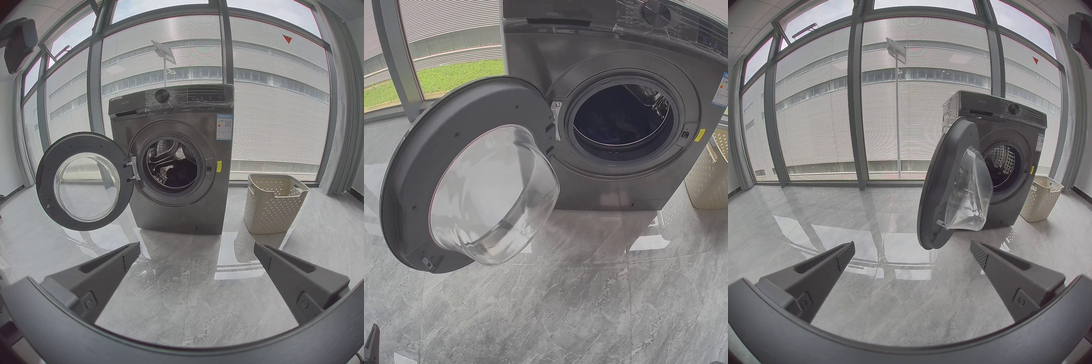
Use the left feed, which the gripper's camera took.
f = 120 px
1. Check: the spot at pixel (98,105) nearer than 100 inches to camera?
Yes.
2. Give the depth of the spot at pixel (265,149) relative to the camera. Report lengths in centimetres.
Close to 115.0 centimetres.
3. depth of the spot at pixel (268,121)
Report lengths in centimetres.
Somewhere near 101.3 centimetres.
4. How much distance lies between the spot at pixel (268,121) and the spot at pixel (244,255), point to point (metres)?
About 1.254 metres apart.
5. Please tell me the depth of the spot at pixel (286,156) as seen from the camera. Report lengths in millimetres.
About 1133 millimetres.
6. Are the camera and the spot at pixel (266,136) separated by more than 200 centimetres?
No.
